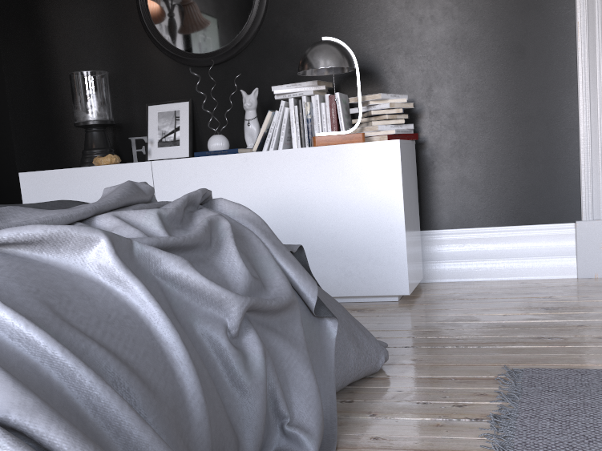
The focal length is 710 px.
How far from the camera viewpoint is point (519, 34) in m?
4.16

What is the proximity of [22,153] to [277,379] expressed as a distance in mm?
4039

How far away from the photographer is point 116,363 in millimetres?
1332

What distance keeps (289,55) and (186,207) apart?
8.36 feet

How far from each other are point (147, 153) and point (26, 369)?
12.5ft

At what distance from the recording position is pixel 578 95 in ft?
13.4

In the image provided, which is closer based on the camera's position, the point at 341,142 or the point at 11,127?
the point at 341,142

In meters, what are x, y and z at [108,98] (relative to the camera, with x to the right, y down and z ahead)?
(-1.27, -0.84, 4.80)

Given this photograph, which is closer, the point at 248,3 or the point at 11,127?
the point at 248,3

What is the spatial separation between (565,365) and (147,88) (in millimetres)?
3422

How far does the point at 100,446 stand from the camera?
1154 mm

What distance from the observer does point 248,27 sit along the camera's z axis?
4.59 meters

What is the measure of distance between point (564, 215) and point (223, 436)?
3175 millimetres

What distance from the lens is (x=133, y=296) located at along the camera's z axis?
1556 mm

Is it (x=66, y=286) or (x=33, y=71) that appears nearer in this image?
(x=66, y=286)

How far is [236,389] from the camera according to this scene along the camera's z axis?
5.68 feet

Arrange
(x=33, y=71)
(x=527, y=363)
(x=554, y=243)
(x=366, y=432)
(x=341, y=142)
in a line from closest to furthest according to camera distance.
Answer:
(x=366, y=432) → (x=527, y=363) → (x=341, y=142) → (x=554, y=243) → (x=33, y=71)

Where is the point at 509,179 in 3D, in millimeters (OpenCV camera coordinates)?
(1250, -278, 4252)

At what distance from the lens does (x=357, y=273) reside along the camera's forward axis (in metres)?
3.92

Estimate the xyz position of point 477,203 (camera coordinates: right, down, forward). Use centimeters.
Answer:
(108, -14, 432)

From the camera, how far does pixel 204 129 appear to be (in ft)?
15.8

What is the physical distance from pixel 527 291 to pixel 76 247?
9.54 feet

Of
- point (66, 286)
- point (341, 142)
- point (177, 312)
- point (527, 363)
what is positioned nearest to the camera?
point (66, 286)
